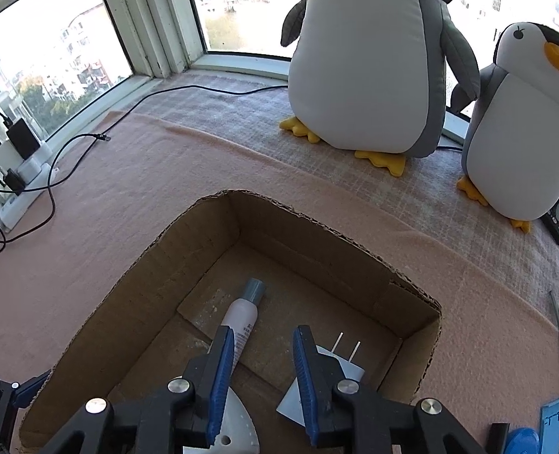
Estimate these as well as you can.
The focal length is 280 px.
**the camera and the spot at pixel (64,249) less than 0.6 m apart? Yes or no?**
yes

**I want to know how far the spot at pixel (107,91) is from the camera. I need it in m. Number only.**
0.448

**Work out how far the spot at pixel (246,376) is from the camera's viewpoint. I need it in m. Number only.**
0.168

